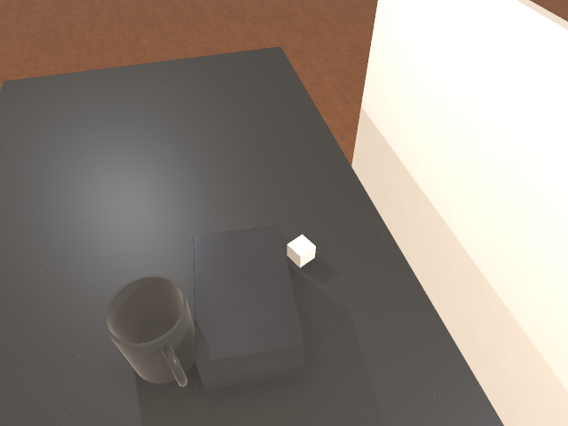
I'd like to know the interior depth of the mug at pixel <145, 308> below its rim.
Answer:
10.0 cm.
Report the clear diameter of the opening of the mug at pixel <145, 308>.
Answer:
7.9 cm.
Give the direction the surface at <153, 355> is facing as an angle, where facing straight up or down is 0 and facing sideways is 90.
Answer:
89°.
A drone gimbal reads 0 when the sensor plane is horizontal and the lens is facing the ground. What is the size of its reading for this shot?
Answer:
43°.
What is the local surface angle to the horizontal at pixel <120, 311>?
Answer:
89°.
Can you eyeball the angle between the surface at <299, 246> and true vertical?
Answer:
89°.
